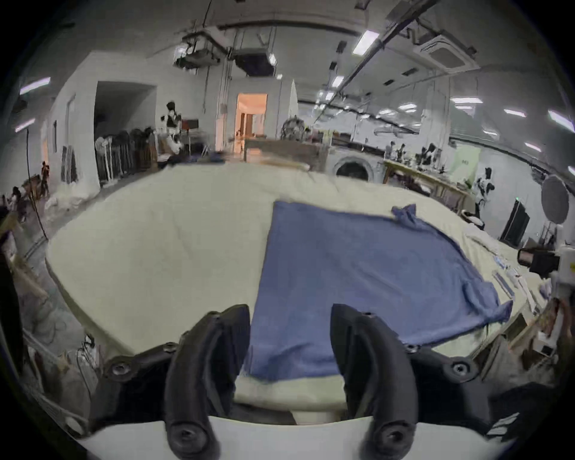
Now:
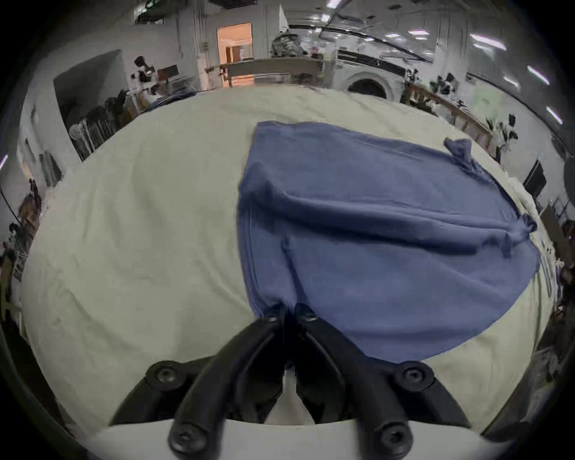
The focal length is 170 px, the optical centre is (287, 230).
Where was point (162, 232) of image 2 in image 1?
[236, 235]
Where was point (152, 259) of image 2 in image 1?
[232, 243]
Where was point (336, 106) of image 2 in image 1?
[319, 190]
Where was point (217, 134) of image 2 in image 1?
[253, 201]
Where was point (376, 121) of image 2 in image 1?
[342, 200]
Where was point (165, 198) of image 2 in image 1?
[234, 224]
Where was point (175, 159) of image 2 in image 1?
[233, 209]
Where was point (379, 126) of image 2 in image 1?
[342, 203]
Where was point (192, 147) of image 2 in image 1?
[240, 204]
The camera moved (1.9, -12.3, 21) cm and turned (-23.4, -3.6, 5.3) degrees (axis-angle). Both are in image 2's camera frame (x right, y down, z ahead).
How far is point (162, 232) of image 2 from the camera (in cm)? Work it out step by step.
Same point in image 1: (236, 235)
Lens distortion: too large to triangulate
Depth ≈ 12.6 cm
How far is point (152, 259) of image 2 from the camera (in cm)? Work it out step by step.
Same point in image 1: (232, 243)
Lens distortion: too large to triangulate
Depth ≈ 11.2 cm
